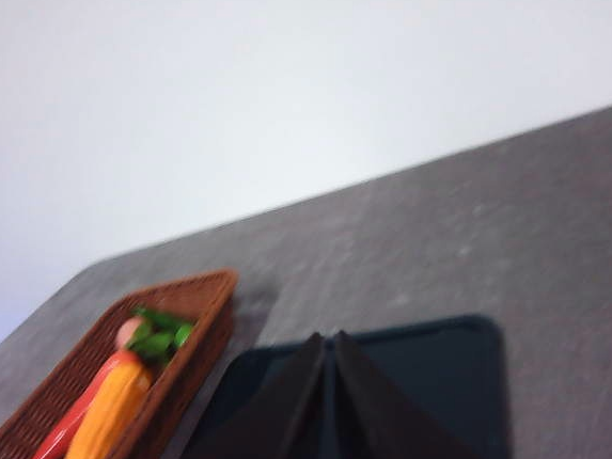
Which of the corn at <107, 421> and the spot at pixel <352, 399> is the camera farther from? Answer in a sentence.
Between the corn at <107, 421> and the spot at pixel <352, 399>, the one lying at greater depth is the corn at <107, 421>.
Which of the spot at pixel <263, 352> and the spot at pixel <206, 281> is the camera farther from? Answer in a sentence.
Between the spot at pixel <263, 352> and the spot at pixel <206, 281>, the one lying at greater depth is the spot at pixel <206, 281>.
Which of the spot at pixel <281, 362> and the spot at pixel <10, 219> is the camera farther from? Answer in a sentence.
Between the spot at pixel <281, 362> and the spot at pixel <10, 219>, the one lying at greater depth is the spot at pixel <10, 219>.
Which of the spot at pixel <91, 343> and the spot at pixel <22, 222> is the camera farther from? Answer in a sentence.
Between the spot at pixel <91, 343> and the spot at pixel <22, 222>, the one lying at greater depth is the spot at pixel <22, 222>.
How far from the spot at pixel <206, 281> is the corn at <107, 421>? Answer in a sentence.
The distance from the corn at <107, 421> to the spot at pixel <206, 281> is 18.6cm.
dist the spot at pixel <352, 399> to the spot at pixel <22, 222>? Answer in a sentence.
The distance of the spot at pixel <352, 399> from the spot at pixel <22, 222> is about 114.0cm.
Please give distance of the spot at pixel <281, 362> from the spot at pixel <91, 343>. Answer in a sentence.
Going straight from the spot at pixel <281, 362> to the spot at pixel <91, 343> covers 24.9cm.
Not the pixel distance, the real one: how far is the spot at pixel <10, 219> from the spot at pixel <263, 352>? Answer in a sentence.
Measured point to point, the spot at pixel <10, 219> and the spot at pixel <263, 352> are 82.6cm apart.
